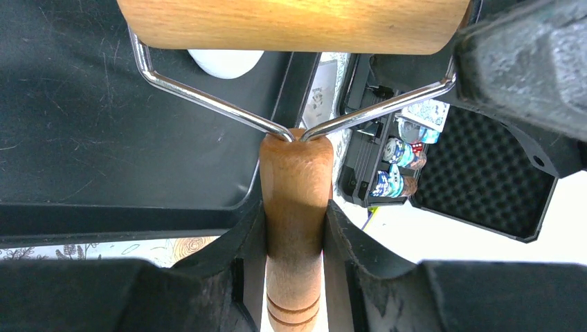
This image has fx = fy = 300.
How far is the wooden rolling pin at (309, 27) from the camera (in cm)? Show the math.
True span ≈ 9.1 cm
Edges: (131, 27), (456, 27)
Apparent span = 456 - 131 = 325 px
Distance = focal length · true span / apparent span = 300 · 9.1 / 325 = 8.4 cm
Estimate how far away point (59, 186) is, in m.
0.173
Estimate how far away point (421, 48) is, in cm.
8.9
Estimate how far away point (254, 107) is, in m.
0.275
